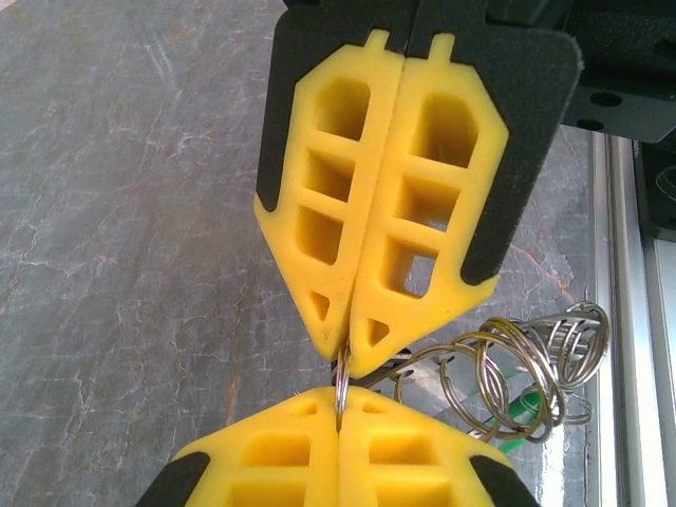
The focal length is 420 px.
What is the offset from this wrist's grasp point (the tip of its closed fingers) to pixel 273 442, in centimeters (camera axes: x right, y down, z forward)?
(-1.2, -0.2, -2.2)

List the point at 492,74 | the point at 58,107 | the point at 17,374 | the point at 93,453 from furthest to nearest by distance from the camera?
the point at 58,107
the point at 17,374
the point at 93,453
the point at 492,74

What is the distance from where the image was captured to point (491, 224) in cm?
6.9

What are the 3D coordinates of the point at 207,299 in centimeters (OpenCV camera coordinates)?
(-8.3, 3.0, 27.5)

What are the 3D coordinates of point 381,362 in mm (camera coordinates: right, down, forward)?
(10, 23, 87)

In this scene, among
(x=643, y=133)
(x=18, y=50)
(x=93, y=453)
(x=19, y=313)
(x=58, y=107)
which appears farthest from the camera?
(x=18, y=50)

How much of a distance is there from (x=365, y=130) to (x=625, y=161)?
1.112ft

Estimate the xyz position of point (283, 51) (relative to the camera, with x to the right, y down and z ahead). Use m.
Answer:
(-0.009, -0.039, 0.079)

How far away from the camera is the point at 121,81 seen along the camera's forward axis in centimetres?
42.6

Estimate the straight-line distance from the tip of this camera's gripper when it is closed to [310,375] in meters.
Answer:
0.15

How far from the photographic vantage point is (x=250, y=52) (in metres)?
0.44

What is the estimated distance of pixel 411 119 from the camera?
0.233 ft

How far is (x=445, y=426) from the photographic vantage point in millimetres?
73

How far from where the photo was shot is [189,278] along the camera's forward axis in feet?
0.94

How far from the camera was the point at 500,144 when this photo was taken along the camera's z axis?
0.07 meters

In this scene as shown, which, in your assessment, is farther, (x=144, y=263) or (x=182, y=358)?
(x=144, y=263)

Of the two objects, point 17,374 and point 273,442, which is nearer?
point 273,442

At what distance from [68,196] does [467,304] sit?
0.36 meters

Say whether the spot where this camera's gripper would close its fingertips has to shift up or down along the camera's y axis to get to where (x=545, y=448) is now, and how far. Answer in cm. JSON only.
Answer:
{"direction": "down", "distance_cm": 6.6}

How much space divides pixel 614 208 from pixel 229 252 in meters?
0.28

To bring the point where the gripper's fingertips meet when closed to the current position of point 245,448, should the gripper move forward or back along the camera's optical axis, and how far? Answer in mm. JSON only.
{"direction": "back", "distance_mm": 26}

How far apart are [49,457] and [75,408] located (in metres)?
0.03

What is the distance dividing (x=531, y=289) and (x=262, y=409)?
0.18 meters

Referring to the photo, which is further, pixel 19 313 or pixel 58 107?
pixel 58 107

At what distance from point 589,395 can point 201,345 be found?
226mm

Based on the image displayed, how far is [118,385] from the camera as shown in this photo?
0.24 metres

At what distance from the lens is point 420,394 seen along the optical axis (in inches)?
8.90
